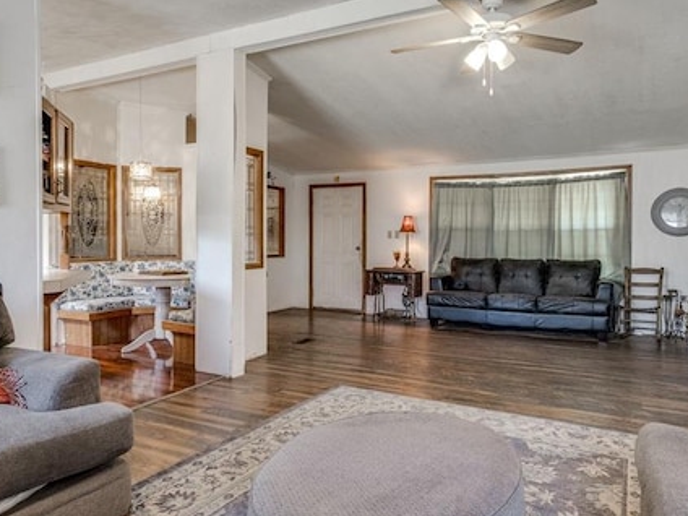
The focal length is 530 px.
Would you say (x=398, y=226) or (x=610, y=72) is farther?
(x=398, y=226)

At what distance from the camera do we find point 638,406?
365 cm

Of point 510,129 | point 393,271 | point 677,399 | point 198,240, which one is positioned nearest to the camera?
point 677,399

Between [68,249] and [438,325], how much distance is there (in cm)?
458

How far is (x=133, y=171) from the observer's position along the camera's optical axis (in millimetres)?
6166

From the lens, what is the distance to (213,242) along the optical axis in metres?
4.43

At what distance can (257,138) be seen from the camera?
5.10 metres

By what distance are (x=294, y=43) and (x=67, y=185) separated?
2.10 m

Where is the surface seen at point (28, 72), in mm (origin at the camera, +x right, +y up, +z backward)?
(-1808, 1060, -3088)

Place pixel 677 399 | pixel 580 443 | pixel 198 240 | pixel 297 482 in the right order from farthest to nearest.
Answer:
pixel 198 240 → pixel 677 399 → pixel 580 443 → pixel 297 482

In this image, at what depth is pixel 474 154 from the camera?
285 inches

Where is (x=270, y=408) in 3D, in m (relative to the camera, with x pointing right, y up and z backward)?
(-0.49, -1.01, -3.54)

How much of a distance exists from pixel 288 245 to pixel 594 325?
4800 millimetres

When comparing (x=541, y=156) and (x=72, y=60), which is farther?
(x=541, y=156)

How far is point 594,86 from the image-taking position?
16.6 feet

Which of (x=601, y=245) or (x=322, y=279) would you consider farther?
(x=322, y=279)

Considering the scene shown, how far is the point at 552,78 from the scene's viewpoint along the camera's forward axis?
502 cm

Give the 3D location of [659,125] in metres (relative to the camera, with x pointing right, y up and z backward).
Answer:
(3.38, 1.41, -5.81)

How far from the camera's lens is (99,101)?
621cm

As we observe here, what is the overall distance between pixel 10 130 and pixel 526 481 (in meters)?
3.28

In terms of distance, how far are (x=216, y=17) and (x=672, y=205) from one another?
5573 millimetres

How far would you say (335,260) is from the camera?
28.5 feet

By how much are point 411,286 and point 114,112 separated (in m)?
4.46
